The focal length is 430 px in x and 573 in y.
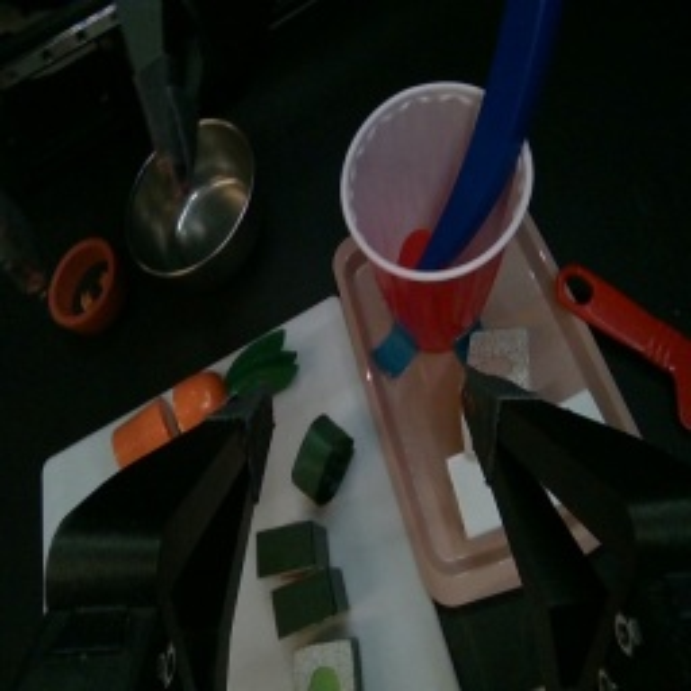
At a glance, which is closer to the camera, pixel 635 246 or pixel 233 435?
pixel 233 435

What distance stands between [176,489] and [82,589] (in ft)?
0.06

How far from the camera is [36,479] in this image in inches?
13.72

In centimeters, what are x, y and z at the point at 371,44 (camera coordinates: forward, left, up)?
(43.3, -2.3, 23.0)

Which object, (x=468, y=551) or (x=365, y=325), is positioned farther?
(x=365, y=325)

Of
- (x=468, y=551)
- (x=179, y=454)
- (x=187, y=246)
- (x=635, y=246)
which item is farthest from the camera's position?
(x=187, y=246)

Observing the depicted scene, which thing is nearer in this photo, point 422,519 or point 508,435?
point 508,435

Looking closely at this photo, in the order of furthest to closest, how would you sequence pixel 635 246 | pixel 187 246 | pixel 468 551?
1. pixel 187 246
2. pixel 635 246
3. pixel 468 551

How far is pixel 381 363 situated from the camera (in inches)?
12.31

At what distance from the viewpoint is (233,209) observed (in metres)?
0.39

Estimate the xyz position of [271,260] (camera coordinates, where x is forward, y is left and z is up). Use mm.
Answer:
(368, 67, 54)

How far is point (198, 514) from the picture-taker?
0.283 ft

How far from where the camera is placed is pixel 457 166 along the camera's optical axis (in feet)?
0.88

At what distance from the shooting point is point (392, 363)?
12.21 inches

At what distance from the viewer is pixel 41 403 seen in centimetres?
37.2

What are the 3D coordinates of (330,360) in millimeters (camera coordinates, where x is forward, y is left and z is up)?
(324, 13, -10)

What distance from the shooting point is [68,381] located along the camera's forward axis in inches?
14.70

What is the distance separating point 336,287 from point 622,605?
0.28 meters

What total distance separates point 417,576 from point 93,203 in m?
0.42

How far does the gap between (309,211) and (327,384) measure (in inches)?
4.99

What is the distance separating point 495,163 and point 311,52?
0.31 m

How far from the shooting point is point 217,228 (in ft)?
1.27

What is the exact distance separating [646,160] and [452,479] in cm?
24.9
